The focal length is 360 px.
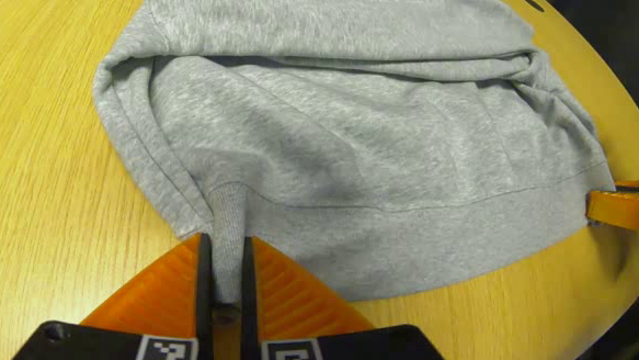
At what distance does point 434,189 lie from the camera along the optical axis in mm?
198

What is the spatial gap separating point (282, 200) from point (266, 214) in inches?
0.44

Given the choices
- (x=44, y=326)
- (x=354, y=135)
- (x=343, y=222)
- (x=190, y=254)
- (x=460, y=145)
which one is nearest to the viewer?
(x=44, y=326)

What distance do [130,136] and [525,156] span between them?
0.272 meters

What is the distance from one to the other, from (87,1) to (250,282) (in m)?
0.261

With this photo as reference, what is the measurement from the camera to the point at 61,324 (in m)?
0.067

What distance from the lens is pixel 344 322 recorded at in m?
0.099

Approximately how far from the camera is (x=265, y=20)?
19.5 cm

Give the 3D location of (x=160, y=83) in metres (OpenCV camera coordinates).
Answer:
(-0.084, -0.057, 0.166)

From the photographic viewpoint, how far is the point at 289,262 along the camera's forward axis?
131 mm

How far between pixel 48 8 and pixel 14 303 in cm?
24.3

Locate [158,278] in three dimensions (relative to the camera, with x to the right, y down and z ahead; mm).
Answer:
(-51, 40, 106)

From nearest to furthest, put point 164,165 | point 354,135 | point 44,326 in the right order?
point 44,326
point 164,165
point 354,135

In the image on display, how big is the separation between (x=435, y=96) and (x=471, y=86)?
1.94 inches

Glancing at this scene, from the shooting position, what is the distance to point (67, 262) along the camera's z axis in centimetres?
12.1

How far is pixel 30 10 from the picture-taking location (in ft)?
0.558

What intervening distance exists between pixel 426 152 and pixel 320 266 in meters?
0.100

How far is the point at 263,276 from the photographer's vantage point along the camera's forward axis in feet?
0.396

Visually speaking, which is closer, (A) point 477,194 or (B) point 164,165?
(B) point 164,165

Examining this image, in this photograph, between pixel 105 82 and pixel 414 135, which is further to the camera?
pixel 414 135

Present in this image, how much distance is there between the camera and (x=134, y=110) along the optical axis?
0.155 meters

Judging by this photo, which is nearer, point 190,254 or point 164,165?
point 190,254

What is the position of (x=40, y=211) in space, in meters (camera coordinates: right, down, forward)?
(-0.124, 0.024, 0.124)
